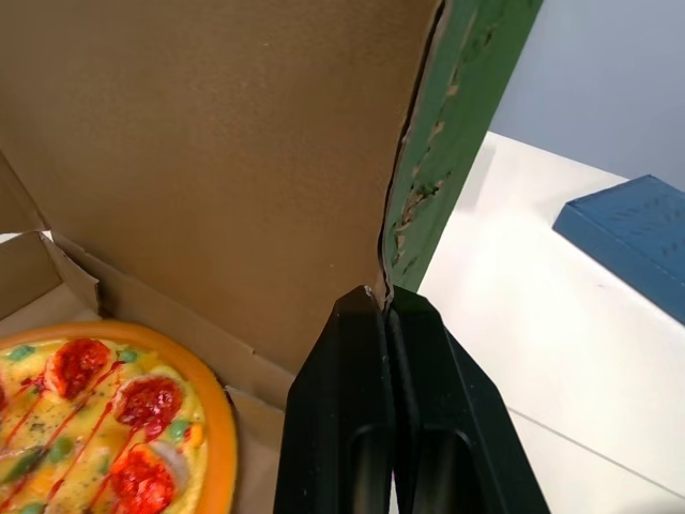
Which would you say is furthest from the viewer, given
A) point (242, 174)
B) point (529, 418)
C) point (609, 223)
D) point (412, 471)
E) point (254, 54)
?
point (609, 223)

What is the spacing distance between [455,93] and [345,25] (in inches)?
0.98

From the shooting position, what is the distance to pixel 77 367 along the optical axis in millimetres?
217

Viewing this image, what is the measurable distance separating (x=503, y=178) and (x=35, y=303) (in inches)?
17.04

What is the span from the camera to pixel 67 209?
221mm

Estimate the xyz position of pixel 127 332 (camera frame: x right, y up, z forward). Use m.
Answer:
(-0.120, -0.041, 0.232)

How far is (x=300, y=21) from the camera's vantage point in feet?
0.279

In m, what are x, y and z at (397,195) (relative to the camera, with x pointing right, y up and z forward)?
(0.010, 0.012, 0.076)

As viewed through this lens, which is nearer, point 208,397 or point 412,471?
point 412,471

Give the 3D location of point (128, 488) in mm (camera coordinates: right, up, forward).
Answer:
(-92, -99, 179)

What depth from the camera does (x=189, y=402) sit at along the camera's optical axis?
205mm

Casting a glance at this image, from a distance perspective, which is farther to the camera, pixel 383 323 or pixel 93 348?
pixel 93 348

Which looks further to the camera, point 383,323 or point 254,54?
point 254,54

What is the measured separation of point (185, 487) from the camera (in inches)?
7.17

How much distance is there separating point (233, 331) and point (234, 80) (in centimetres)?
12.8

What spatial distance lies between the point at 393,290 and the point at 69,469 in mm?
185

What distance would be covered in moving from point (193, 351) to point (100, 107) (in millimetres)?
137

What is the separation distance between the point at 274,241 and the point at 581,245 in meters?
0.345

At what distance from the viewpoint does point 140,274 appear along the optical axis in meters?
0.223

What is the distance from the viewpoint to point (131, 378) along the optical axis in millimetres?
212

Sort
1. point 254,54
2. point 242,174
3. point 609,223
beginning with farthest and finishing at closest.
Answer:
1. point 609,223
2. point 242,174
3. point 254,54

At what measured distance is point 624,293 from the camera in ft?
1.147

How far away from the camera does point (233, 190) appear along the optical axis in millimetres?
136
